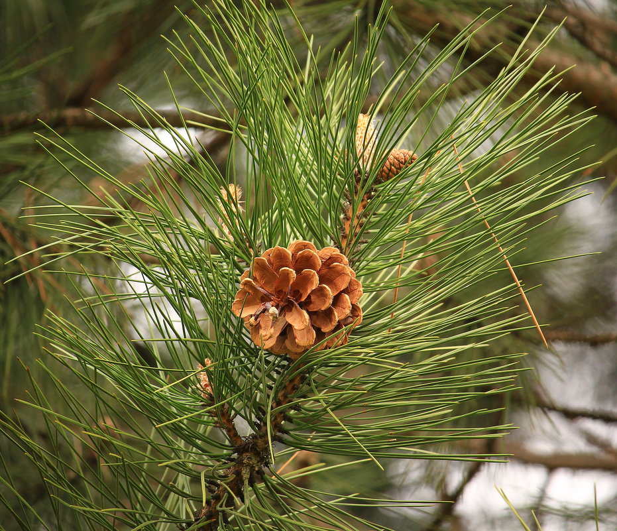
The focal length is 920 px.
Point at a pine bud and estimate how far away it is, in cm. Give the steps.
Position in the image: (365, 140)
Endpoints: (364, 114), (366, 168)
Size in pixels = √((366 − 364)² + (168 − 114)²) = 54 px
Real size ≈ 2.6 cm
Distance = focal length × real size ÷ size in pixels = 920 × 2.6 ÷ 54 = 44.3 cm
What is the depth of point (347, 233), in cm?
43.2
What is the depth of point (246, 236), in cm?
41.1
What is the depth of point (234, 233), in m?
0.409
